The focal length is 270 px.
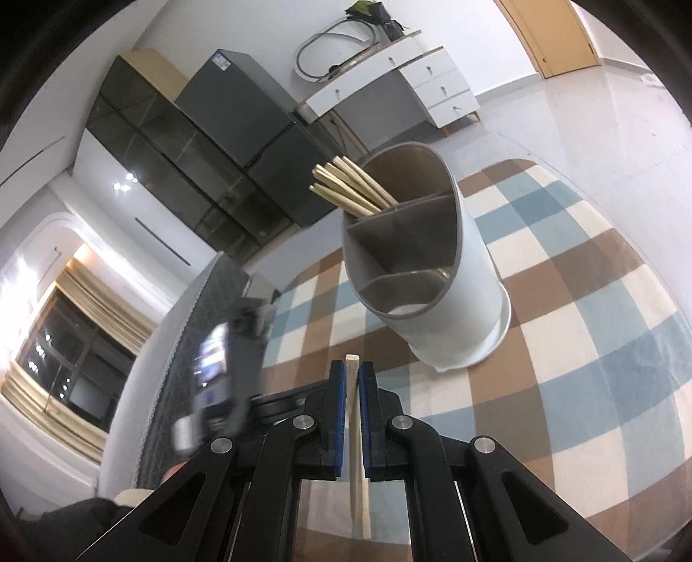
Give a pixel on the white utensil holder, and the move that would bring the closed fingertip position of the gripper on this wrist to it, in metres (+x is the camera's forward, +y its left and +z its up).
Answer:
(458,302), offset (0.044, -0.071, 0.035)

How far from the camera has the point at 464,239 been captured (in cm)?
15.4

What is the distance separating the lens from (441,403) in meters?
0.230

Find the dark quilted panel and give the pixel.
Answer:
(203,329)

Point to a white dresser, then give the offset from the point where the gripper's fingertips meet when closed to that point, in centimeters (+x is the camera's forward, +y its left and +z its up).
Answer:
(433, 82), offset (100.5, -47.4, 132.6)

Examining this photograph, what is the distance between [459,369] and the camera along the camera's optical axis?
0.789 ft

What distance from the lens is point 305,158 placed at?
4.895ft

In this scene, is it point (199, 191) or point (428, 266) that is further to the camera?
point (199, 191)

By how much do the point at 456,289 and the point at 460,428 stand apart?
13.0 centimetres

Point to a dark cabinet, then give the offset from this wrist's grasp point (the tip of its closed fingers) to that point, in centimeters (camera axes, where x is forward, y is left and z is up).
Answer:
[208,172], offset (146.8, 106.8, 97.7)

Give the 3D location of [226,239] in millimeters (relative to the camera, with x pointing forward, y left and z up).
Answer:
(2051, 1071, 518)

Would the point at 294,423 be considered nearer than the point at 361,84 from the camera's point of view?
Yes

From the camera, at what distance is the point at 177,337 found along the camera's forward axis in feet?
2.569

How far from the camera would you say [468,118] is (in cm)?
142.9

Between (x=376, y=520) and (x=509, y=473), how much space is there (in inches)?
8.29

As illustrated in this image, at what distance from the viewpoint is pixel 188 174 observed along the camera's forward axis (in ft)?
5.218

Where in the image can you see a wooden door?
(558, 34)

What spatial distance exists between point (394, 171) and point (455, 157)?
131.0cm

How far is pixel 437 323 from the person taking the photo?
0.603 ft

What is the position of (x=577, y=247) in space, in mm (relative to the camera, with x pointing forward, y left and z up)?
(213, -248, 58)

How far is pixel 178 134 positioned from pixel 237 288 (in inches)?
54.68

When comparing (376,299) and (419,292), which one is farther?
(376,299)
